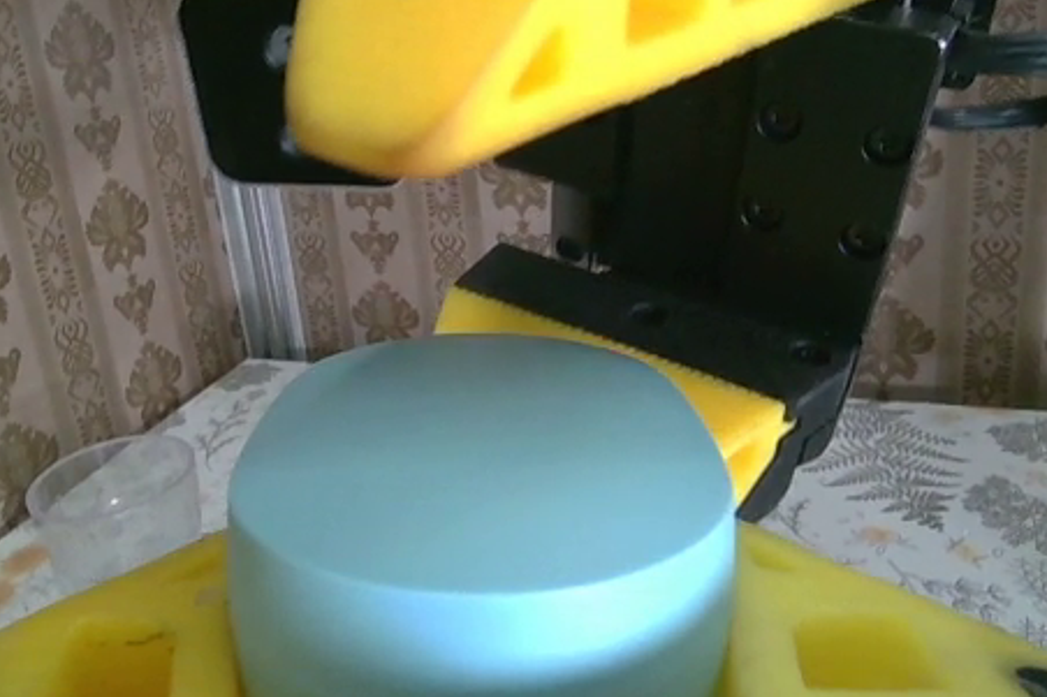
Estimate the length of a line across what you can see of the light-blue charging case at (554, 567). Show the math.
Actual size ≈ 3.4 cm
Endpoints: (230, 567), (733, 567)
Apparent size = 733 − 230 = 503 px
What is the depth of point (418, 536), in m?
0.057
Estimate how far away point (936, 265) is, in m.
0.651
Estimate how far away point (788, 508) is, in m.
0.526
